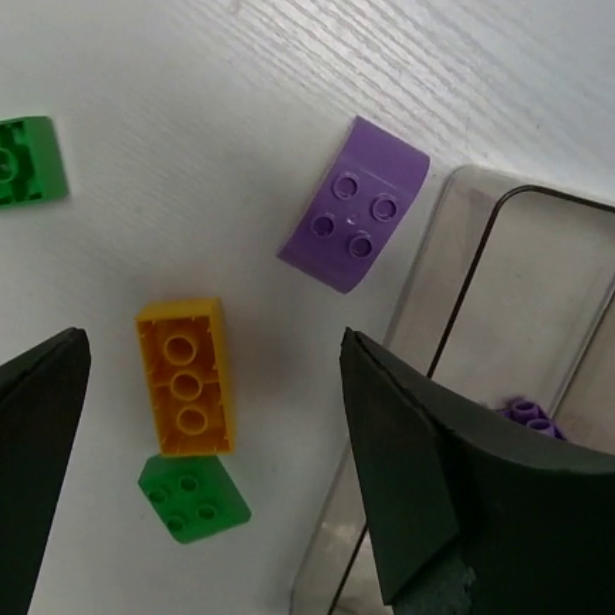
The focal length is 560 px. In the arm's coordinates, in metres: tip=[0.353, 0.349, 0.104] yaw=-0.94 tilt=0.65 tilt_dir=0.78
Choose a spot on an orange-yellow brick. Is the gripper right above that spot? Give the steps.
Orange-yellow brick: at (182, 331)
Where the gripper would land: (246, 271)
Error right in the picture ≈ -0.023 m
Error up in the picture ≈ -0.021 m
Picture right, in the arm's axes = (cos(yaw), sin(yaw)) = (cos(-0.94), sin(-0.94)) = (0.590, -0.808)
Picture up, in the arm's axes = (-sin(yaw), cos(yaw)) = (0.808, 0.590)
Move = error right × picture right + error up × picture up = -0.023 × (0.590, -0.808) + (-0.021) × (0.808, 0.590) = (-0.031, 0.006) m
Goal = tip + move = (0.353, 0.349) + (-0.031, 0.006) = (0.322, 0.355) m
Distance to move = √((-0.031)² + 0.006²) = 0.032 m
Lined up (within 0.02 m)? 0.032 ≥ 0.02, so no
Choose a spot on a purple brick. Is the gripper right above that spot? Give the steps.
Purple brick: at (371, 185)
Where the gripper would land: (246, 271)
Error right in the picture ≈ 0.046 m
Error up in the picture ≈ 0.038 m
Picture right, in the arm's axes = (cos(yaw), sin(yaw)) = (cos(-0.94), sin(-0.94)) = (0.590, -0.808)
Picture up, in the arm's axes = (-sin(yaw), cos(yaw)) = (0.808, 0.590)
Move = error right × picture right + error up × picture up = 0.046 × (0.590, -0.808) + 0.038 × (0.808, 0.590) = (0.058, -0.015) m
Goal = tip + move = (0.353, 0.349) + (0.058, -0.015) = (0.411, 0.334) m
Distance to move = √(0.058² + (-0.015)²) = 0.060 m
Lined up (within 0.02 m)? 0.060 ≥ 0.02, so no
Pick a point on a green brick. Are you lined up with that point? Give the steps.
Green brick: at (2, 164)
Where the gripper would land: (246, 271)
Error right in the picture ≈ -0.092 m
Error up in the picture ≈ 0.044 m
Picture right, in the arm's axes = (cos(yaw), sin(yaw)) = (cos(-0.94), sin(-0.94)) = (0.590, -0.808)
Picture up, in the arm's axes = (-sin(yaw), cos(yaw)) = (0.808, 0.590)
Move = error right × picture right + error up × picture up = -0.092 × (0.590, -0.808) + 0.044 × (0.808, 0.590) = (-0.019, 0.100) m
Goal = tip + move = (0.353, 0.349) + (-0.019, 0.100) = (0.334, 0.449) m
Distance to move = √((-0.019)² + 0.100²) = 0.102 m
Lined up (within 0.02 m)? 0.102 ≥ 0.02, so no
